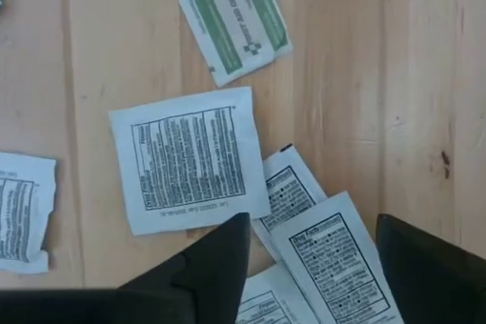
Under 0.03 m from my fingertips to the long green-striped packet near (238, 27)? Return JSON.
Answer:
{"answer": false}
